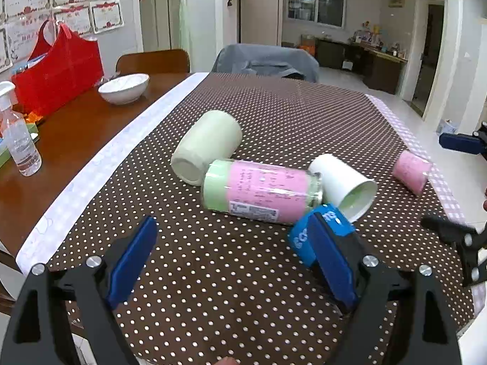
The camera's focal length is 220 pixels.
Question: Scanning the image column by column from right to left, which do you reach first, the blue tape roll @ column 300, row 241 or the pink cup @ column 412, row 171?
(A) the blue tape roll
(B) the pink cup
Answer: (B) the pink cup

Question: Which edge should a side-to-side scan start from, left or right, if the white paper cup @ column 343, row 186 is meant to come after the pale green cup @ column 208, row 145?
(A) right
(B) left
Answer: (B) left

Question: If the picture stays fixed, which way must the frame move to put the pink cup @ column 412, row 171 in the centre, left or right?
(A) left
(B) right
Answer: (B) right

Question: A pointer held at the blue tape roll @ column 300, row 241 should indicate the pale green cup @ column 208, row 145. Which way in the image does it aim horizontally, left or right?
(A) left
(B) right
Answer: (A) left

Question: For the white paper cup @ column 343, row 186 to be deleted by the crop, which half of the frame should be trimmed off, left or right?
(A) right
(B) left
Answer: (A) right

